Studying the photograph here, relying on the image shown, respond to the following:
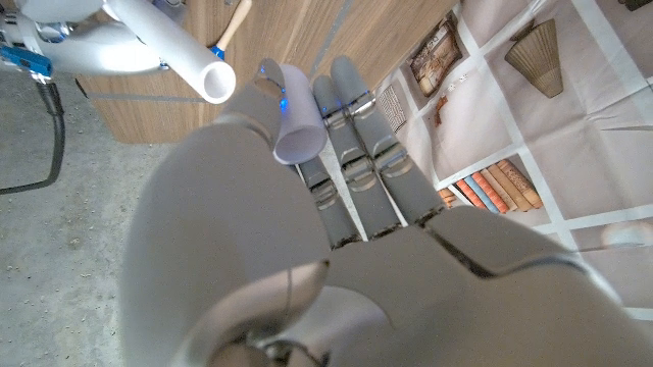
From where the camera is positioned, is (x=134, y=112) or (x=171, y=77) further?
(x=134, y=112)

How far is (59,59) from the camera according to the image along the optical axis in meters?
0.212

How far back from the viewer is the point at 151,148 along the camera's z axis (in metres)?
0.702

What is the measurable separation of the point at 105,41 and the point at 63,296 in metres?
0.634

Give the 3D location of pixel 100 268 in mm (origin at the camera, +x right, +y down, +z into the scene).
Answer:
(-563, 186, 578)

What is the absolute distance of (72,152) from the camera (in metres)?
0.619

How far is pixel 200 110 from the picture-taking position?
0.630 m

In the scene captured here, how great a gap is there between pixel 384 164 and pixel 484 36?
1.832 feet

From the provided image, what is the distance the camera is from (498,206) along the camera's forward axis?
0.509 m

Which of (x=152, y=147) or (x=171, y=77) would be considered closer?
(x=171, y=77)

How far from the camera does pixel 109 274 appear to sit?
58.1 centimetres

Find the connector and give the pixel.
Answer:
(297, 126)

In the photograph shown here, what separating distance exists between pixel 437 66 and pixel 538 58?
20.7 centimetres

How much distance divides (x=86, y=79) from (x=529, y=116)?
88.3cm

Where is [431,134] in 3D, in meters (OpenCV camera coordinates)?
(0.298, -0.139, 0.620)

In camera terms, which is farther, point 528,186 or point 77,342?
point 77,342

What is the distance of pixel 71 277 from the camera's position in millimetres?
552

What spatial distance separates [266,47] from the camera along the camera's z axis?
0.491 m
